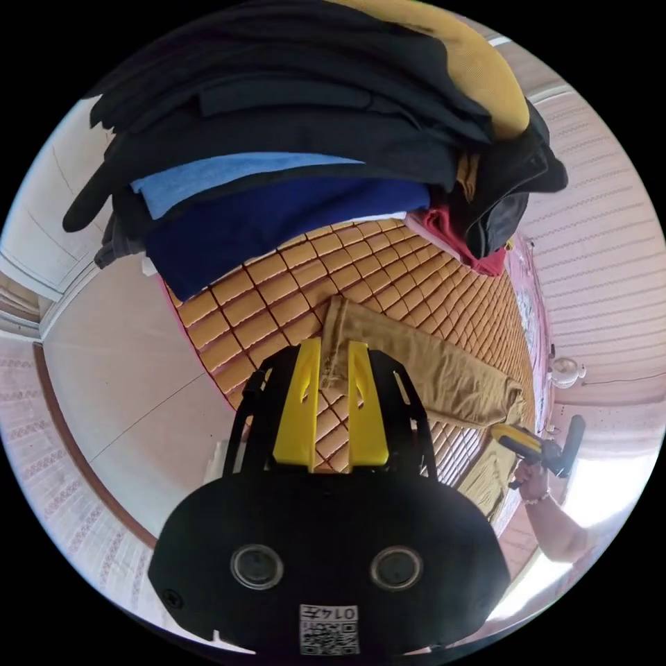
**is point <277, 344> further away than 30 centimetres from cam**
No

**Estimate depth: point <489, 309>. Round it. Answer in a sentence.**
Seen from the camera, point <489, 309> lies at a depth of 41 centimetres.

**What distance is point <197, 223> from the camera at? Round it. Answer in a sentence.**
Relative to the camera, point <197, 223> sits at a depth of 12 centimetres.

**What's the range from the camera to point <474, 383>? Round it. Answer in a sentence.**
The estimated depth of point <474, 383> from the camera is 33 centimetres.

